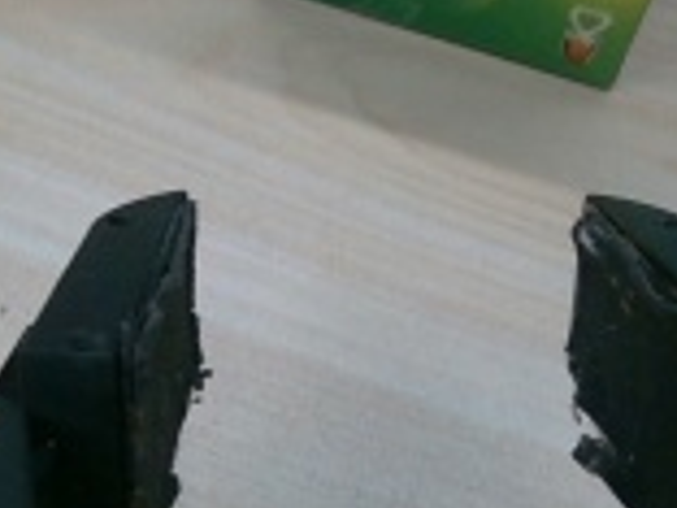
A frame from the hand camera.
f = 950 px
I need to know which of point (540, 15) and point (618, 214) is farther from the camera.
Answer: point (540, 15)
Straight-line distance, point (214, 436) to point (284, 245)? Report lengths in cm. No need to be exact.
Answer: 4 cm
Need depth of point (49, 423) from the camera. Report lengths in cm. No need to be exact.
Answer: 7 cm
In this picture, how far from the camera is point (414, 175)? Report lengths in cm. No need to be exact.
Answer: 18 cm
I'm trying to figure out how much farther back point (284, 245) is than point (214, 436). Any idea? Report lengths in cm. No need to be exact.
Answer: 2 cm
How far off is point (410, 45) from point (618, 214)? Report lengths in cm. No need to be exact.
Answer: 11 cm
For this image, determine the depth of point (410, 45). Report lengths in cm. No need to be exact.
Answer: 20 cm
